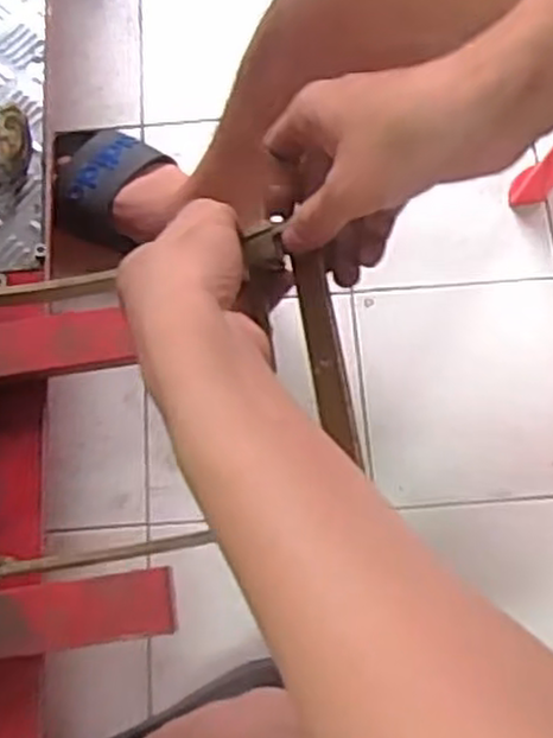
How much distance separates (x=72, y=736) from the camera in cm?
71.7

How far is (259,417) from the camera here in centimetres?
29.4

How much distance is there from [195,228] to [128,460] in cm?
46.5

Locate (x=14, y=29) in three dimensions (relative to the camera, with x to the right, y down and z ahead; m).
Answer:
(-0.220, -0.285, 0.695)

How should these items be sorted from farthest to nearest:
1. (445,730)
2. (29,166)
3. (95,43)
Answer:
(95,43) > (29,166) > (445,730)

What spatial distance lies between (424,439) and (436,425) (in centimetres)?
1.7

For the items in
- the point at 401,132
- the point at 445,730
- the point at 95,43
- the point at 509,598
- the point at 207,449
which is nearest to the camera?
the point at 445,730

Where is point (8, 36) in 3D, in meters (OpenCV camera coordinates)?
(-0.224, -0.278, 0.693)

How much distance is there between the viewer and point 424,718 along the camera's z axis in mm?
225

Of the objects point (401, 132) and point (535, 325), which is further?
point (535, 325)

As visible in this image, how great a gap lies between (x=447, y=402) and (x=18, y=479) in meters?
0.382

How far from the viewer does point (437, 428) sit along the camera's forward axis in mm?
796

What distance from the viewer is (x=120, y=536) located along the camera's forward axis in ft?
2.532

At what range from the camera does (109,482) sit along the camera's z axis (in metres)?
0.780

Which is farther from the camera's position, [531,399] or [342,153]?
[531,399]

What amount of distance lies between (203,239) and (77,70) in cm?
62.6

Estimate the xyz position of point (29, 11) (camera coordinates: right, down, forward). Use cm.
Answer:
(-21.0, -30.2, 69.8)

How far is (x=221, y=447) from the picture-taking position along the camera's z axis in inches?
11.11

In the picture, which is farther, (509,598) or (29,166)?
(509,598)

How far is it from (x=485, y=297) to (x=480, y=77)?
50.6 cm

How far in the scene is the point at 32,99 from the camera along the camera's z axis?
683 mm

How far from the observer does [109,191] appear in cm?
78.0

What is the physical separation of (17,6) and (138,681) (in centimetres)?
56.8
